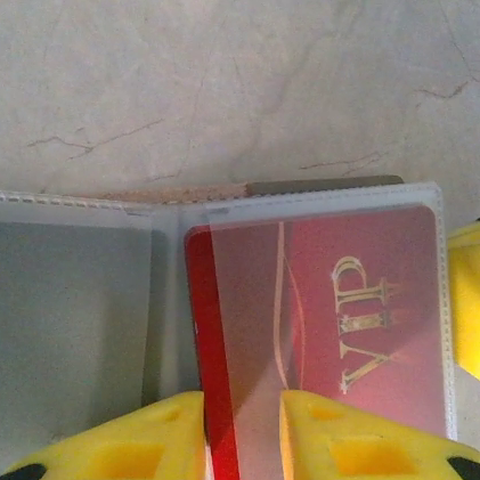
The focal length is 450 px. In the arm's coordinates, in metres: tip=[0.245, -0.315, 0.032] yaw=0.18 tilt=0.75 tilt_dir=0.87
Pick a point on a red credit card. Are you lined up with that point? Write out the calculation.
Red credit card: at (322, 306)
Spot straight below the gripper: (244, 414)
Gap right in the image ≈ 0.016 m
Gap up in the image ≈ 0.022 m
Image right, in the arm's axes = (cos(yaw), sin(yaw)) = (cos(0.18), sin(0.18)) = (0.984, 0.179)
Image up, in the arm's axes = (-sin(yaw), cos(yaw)) = (-0.179, 0.984)
Move = gap right × image right + gap up × image up = 0.016 × (0.984, 0.179) + 0.022 × (-0.179, 0.984) = (0.012, 0.025) m
Goal = tip + move = (0.245, -0.315) + (0.012, 0.025) = (0.257, -0.290) m
Length of the move = √(0.012² + 0.025²) = 0.028 m
Lined up (within 0.02 m)? 0.028 ≥ 0.02, so no
